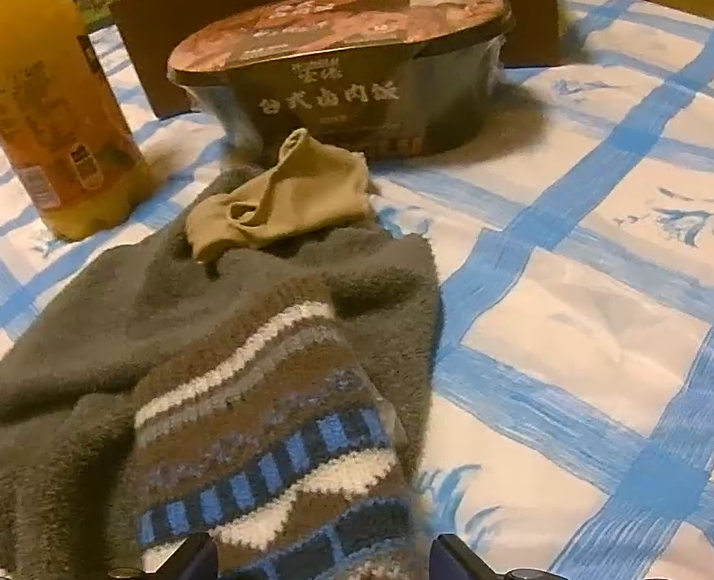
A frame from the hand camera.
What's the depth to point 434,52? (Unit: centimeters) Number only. 30.0
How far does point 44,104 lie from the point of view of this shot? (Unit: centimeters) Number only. 32.9
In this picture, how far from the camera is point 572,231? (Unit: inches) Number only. 11.4
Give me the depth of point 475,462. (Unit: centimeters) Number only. 20.4
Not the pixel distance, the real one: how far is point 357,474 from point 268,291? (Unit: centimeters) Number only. 9.5
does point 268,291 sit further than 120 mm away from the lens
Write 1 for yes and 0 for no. 1
